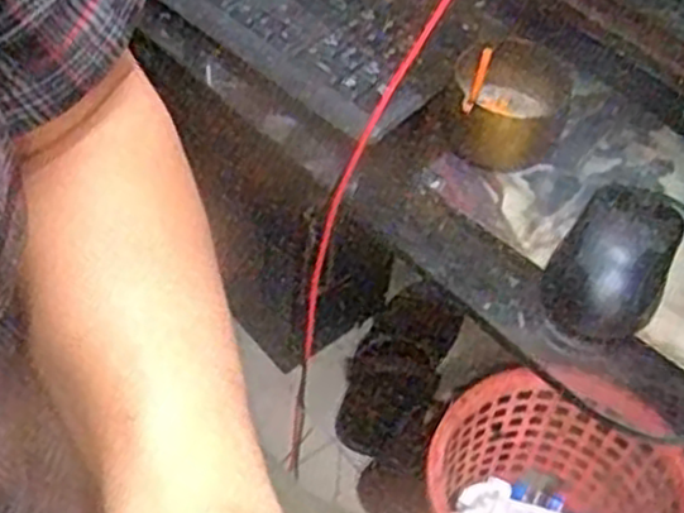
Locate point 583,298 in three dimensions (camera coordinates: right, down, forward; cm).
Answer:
(13.9, 2.4, 54.5)

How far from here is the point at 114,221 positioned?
14.46 inches

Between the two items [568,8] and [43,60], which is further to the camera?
[568,8]

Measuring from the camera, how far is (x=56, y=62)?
330 millimetres

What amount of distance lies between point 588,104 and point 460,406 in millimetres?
431

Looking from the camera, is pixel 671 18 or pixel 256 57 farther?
pixel 256 57

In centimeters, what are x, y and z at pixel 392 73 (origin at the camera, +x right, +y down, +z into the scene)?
(3.3, -12.0, 62.2)

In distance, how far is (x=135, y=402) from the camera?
32.2 centimetres

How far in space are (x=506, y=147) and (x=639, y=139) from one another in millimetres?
111

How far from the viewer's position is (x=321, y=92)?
632 millimetres

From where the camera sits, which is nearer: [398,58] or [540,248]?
[540,248]

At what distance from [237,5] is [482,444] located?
60.8cm

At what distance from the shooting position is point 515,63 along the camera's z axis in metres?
0.625

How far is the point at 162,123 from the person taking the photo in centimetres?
41.3

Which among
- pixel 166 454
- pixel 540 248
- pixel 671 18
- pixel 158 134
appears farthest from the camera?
pixel 540 248

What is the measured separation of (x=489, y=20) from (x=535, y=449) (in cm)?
65.4

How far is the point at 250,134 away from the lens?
2.096 feet

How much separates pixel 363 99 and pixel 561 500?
722mm

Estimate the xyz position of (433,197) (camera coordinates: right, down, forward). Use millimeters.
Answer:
(57, -37, 590)

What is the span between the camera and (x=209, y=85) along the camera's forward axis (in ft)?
2.119

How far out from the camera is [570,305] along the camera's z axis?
54.5 centimetres

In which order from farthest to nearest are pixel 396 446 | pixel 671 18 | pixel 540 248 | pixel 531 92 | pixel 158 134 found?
1. pixel 396 446
2. pixel 531 92
3. pixel 540 248
4. pixel 671 18
5. pixel 158 134

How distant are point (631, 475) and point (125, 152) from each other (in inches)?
32.89
